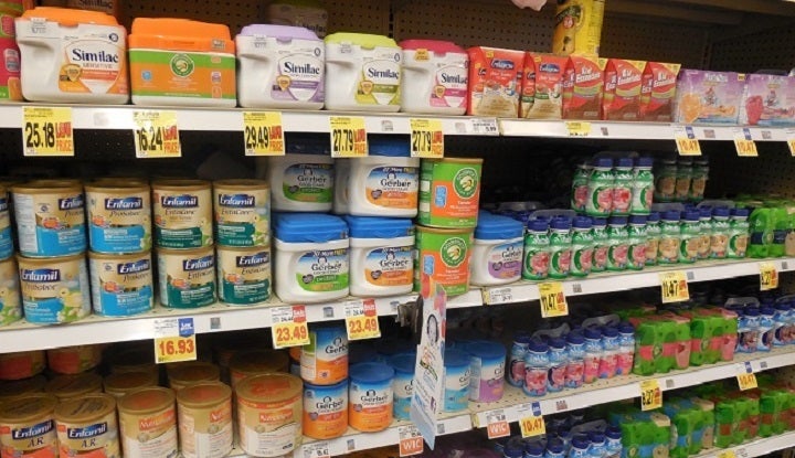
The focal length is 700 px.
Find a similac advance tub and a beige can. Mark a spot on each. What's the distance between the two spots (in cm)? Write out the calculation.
Similac advance tub: at (72, 56), depth ~ 108.4 cm
Beige can: at (182, 213), depth ~ 120.1 cm
Gap in the image plane ~ 27.7 cm
Depth gap = 120.1 - 108.4 = 11.7 cm
Total distance = sqrt(gap in the image plane**2 + depth gap**2) = sqrt(27.7**2 + 11.7**2) = 30.1 cm
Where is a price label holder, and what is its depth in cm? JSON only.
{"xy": [48, 131], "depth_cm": 106.5}
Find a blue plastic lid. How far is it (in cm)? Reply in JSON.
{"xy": [308, 227], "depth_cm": 126.2}
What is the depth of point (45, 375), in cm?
135.6
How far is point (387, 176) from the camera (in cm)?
132.0
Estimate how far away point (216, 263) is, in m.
1.271
